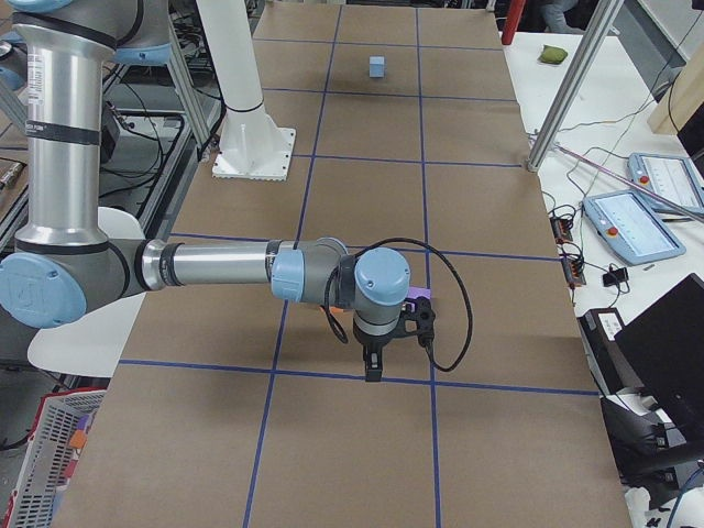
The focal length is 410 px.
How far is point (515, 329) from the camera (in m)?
1.089
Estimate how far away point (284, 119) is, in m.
1.605
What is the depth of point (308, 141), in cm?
152.8
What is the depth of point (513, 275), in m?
1.188
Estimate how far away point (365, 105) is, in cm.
166.3
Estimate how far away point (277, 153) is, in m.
1.456
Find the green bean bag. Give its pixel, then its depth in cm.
(551, 54), 201.8 cm
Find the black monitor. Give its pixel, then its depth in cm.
(653, 432), 98.7 cm
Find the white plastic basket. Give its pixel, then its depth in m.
(48, 452), 1.566 m
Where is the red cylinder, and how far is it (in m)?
(513, 18), 2.026 m
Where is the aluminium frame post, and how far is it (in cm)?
(601, 20), 101.8 cm
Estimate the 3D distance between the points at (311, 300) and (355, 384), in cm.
49.8
